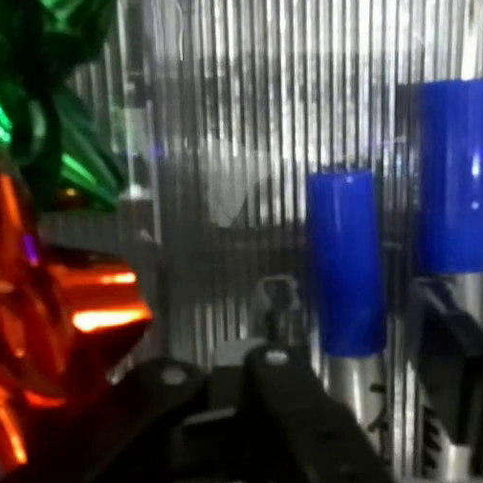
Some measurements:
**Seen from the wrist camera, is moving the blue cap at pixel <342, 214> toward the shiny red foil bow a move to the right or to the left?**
left

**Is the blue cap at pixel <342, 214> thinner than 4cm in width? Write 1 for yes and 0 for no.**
1

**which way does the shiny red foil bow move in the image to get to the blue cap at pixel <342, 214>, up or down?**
up

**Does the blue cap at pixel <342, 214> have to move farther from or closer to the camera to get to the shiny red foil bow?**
closer

